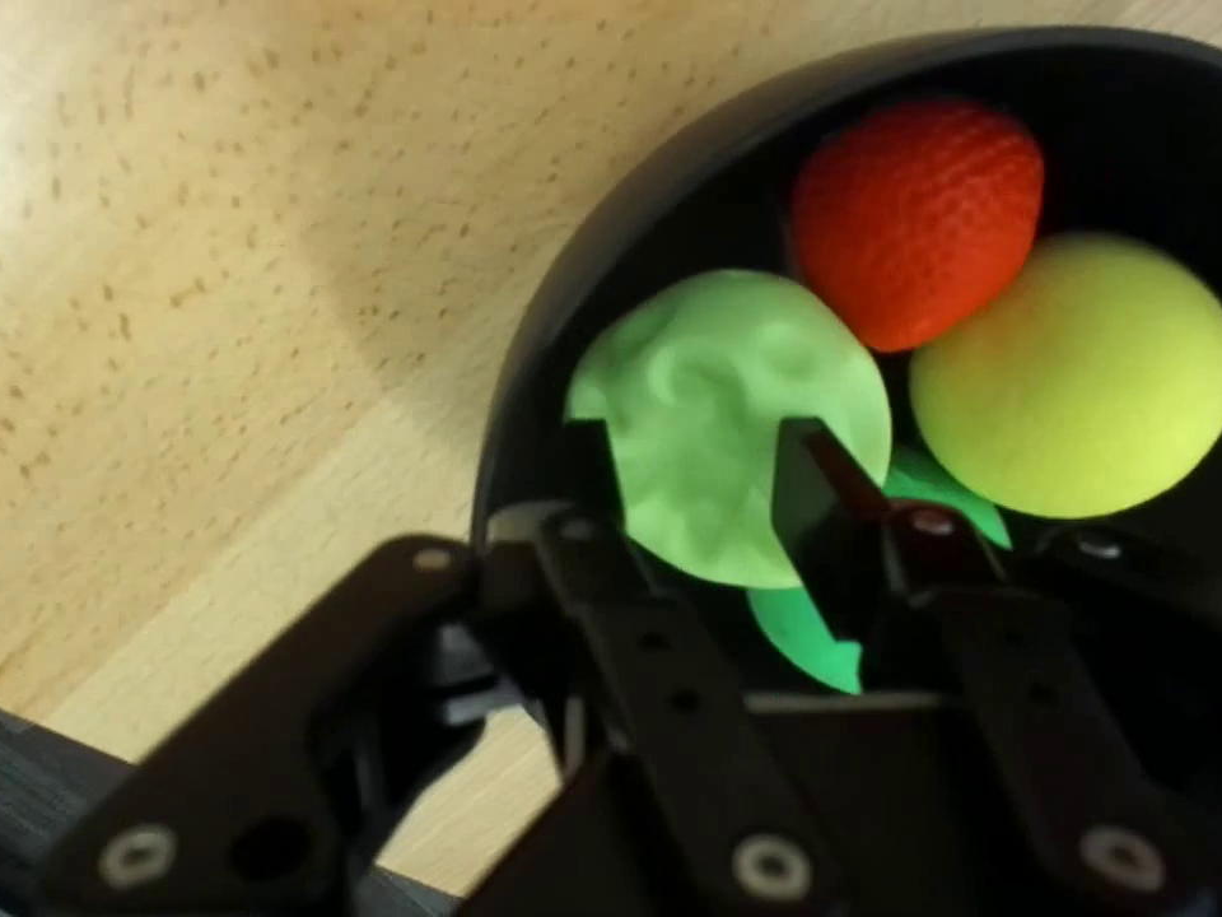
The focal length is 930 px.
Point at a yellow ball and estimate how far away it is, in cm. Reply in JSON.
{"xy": [1072, 390], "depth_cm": 16.8}
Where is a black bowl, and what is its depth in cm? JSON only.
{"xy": [1202, 163], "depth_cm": 16.9}
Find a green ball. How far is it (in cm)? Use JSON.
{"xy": [733, 354], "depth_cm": 16.5}
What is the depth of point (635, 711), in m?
0.084
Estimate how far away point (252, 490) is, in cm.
22.5
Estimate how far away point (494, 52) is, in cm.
17.7
